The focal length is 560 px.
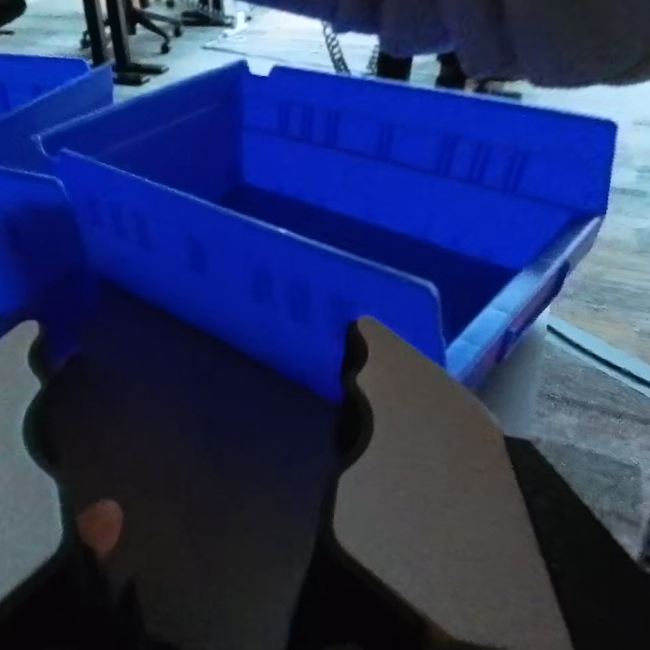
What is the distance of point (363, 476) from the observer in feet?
0.277

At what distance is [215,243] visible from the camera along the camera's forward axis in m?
0.288

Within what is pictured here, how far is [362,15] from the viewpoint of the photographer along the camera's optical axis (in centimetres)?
27.9

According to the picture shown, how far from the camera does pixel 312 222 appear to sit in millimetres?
475

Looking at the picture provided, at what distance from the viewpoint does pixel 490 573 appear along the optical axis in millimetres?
73

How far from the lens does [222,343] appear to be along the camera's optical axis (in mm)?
346

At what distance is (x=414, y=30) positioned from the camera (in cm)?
27.9

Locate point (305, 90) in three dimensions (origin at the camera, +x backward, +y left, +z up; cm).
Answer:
(-44.8, 2.1, 17.8)

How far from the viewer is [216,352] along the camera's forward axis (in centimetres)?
33.9

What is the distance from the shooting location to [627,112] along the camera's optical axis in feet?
8.763
